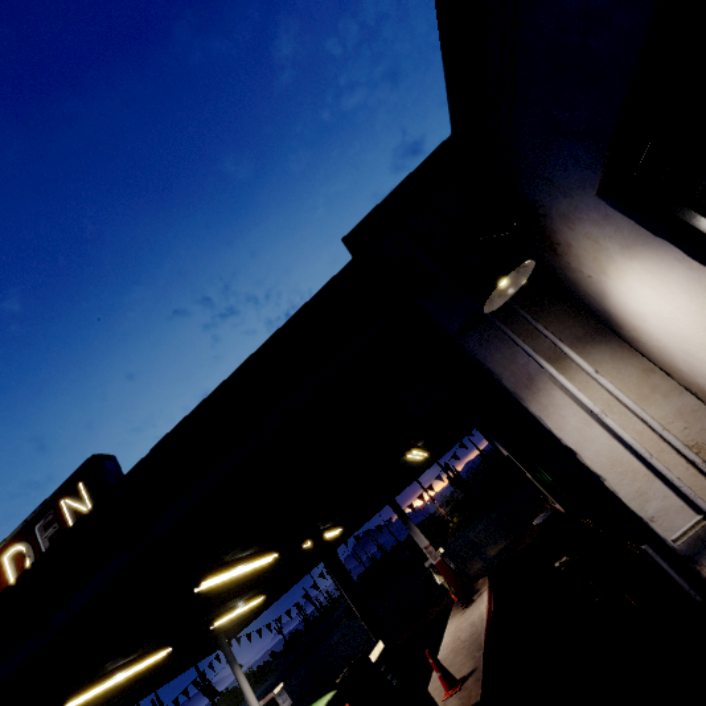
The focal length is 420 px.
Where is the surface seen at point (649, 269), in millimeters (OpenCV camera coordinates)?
(1698, -480, 2501)

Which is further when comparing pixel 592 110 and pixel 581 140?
pixel 581 140

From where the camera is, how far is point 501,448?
11.7 metres

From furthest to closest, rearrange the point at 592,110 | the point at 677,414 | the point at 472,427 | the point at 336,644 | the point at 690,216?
the point at 336,644 → the point at 472,427 → the point at 677,414 → the point at 690,216 → the point at 592,110

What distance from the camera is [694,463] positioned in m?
3.00

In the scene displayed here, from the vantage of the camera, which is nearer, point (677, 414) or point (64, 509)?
point (677, 414)

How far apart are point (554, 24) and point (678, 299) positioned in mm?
1631

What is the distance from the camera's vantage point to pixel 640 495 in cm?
313

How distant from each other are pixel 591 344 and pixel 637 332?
0.37 m

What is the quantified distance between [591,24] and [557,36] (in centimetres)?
18

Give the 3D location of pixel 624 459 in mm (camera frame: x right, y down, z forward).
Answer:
(2012, 792, 3216)

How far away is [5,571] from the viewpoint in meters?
7.28

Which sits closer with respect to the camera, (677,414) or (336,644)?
(677,414)

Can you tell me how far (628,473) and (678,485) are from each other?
0.29m

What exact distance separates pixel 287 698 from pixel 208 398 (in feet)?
47.8

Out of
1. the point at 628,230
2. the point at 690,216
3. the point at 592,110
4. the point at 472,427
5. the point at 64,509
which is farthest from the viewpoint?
the point at 472,427

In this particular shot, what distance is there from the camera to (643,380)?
3311mm

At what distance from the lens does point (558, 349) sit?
140 inches

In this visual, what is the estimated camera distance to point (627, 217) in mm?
2326

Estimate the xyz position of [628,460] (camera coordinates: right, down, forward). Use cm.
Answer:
(204, 80, 321)

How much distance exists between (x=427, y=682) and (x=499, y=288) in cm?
1032

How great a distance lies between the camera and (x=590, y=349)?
348 cm

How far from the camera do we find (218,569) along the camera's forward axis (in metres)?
7.78
